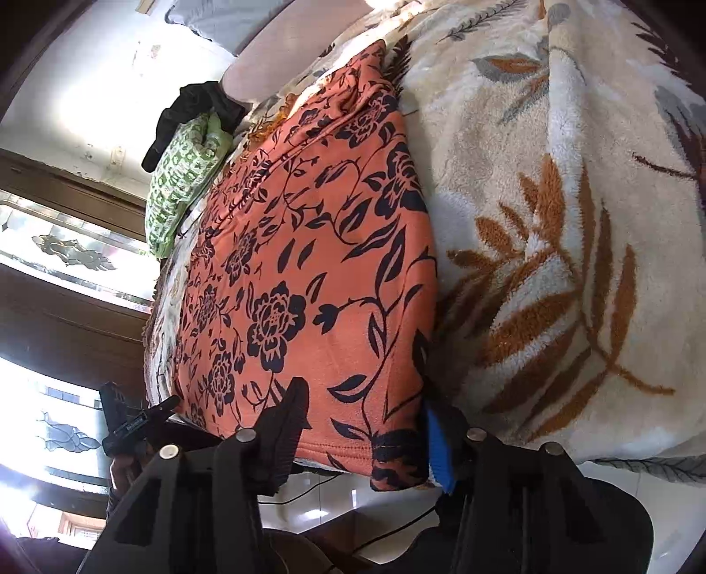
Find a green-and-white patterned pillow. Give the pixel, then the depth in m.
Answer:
[185,176], 0.563 m

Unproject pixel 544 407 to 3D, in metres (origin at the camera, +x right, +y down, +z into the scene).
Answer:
(0.074, 0.038, 0.085)

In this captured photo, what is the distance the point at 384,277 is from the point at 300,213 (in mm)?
130

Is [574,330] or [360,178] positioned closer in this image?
[574,330]

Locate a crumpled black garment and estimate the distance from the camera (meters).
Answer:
(193, 110), 0.527 meters

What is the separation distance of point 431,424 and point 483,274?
6.9 cm

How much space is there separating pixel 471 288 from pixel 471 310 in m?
0.01

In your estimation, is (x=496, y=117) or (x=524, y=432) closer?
(x=524, y=432)

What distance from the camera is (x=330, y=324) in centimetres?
16.0

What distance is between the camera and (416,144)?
162 mm

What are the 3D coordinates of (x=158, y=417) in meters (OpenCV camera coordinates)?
(-0.303, 0.161, 0.307)

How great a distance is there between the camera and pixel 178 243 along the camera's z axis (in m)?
0.75

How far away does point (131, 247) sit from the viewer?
0.98m

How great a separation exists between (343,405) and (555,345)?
111mm

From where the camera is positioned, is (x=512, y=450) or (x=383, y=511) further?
(x=383, y=511)

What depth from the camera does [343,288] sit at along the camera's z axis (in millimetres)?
161

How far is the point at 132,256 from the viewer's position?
986 mm

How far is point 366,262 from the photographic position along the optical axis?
15.4 cm

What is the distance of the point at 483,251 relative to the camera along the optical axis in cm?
11.5
